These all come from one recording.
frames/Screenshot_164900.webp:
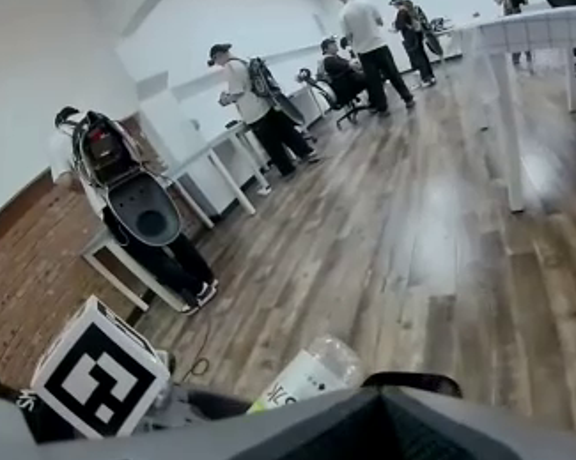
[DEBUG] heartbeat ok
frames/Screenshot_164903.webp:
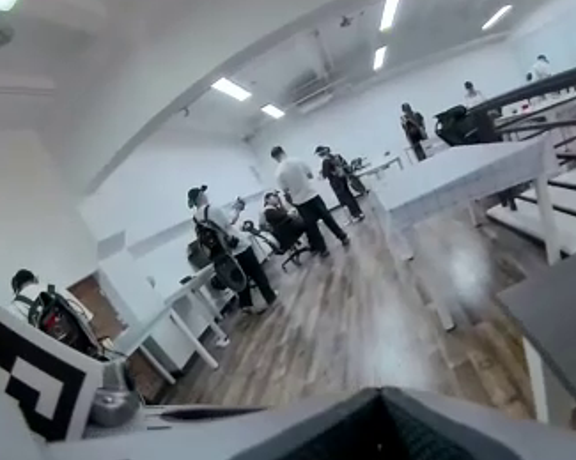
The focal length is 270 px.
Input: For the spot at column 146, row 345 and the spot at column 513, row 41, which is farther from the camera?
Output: the spot at column 513, row 41
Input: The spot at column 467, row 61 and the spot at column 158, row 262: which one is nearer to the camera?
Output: the spot at column 158, row 262
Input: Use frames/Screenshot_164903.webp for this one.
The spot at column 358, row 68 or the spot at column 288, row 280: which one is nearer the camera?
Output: the spot at column 288, row 280
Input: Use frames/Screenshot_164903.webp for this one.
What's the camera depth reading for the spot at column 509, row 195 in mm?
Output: 1596 mm
